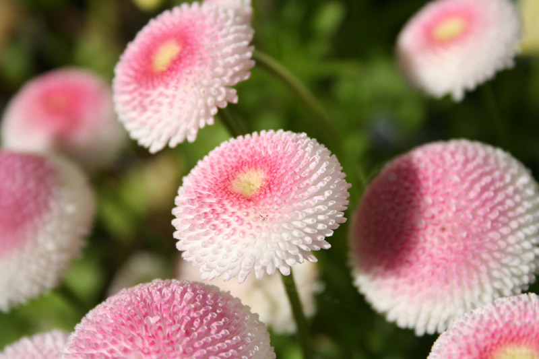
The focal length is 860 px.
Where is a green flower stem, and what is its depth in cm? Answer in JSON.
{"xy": [317, 114], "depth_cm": 22.9}
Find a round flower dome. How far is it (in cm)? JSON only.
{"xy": [260, 205], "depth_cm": 17.3}
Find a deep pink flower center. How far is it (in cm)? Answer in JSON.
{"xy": [449, 25], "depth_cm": 23.5}
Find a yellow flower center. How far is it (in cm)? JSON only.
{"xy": [248, 182], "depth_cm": 17.9}
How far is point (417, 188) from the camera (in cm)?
20.0
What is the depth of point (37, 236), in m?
0.225
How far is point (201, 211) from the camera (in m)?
0.176
